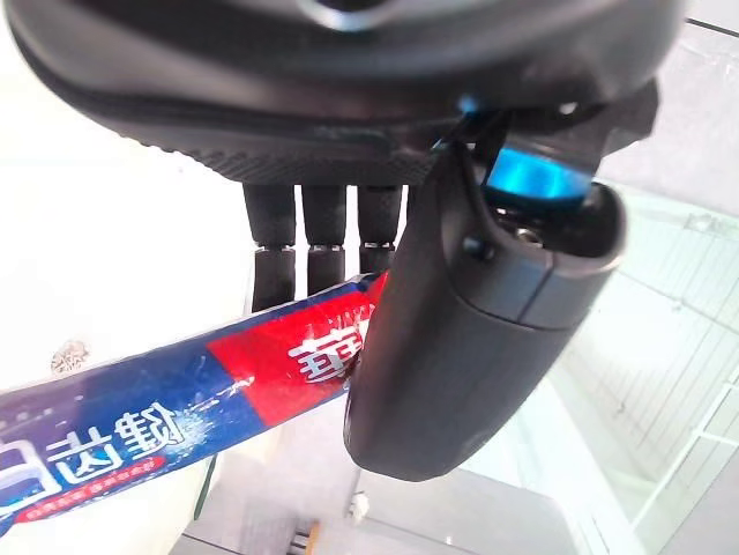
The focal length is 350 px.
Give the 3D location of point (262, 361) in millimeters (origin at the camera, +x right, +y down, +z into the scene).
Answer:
(-30, 20, 97)

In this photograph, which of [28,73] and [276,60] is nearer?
[276,60]

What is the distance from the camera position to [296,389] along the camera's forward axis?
0.102m

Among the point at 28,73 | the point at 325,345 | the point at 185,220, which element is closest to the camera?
the point at 325,345

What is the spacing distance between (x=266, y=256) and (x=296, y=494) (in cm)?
78.4

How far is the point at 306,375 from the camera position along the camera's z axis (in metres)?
0.102

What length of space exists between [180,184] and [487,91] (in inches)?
18.05

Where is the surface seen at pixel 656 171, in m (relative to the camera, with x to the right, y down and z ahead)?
(0.491, -0.201, 0.597)

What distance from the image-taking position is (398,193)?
0.374 ft

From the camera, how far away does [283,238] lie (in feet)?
0.411

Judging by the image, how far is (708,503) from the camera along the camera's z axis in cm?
71.0

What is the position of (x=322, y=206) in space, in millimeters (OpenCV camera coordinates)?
(-16, -28, 118)

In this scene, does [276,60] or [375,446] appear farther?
[375,446]

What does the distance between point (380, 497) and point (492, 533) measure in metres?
0.273

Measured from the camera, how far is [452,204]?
0.053 metres

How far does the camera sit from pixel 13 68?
0.710 feet

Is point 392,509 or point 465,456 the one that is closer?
point 465,456

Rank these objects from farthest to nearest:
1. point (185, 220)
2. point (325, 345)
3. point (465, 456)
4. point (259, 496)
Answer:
point (259, 496) → point (185, 220) → point (325, 345) → point (465, 456)

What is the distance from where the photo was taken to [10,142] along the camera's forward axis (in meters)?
0.228

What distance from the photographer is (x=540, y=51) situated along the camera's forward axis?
4.2 centimetres

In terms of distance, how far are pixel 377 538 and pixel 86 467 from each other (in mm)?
852

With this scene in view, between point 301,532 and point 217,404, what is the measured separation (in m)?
0.862

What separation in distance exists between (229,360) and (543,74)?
0.298 ft
